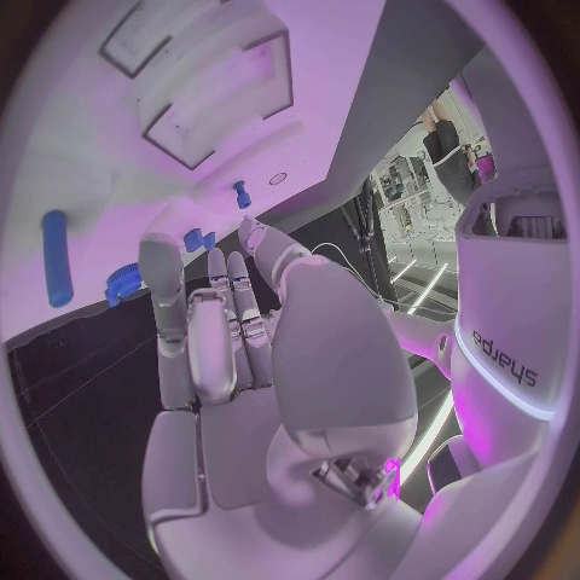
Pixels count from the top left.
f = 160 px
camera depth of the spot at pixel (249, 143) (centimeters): 9.6
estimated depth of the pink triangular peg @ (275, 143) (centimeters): no pink triangular peg in view
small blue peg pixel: (241, 192)
